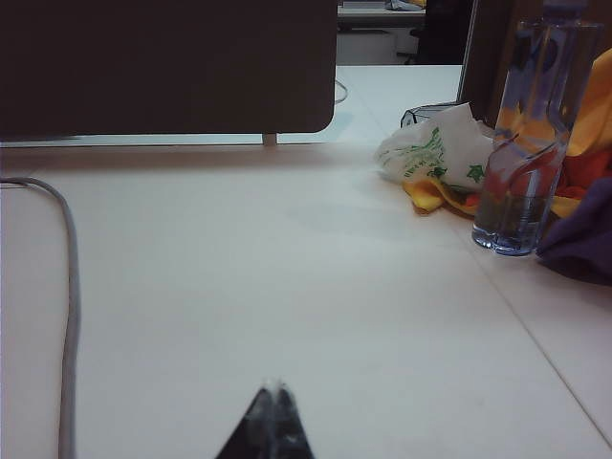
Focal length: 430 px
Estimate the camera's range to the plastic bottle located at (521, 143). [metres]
0.367
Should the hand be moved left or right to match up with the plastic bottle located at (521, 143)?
right
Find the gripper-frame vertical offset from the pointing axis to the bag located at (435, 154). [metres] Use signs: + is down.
0.040
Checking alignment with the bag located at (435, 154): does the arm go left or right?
right
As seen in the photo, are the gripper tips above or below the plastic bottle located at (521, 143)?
below
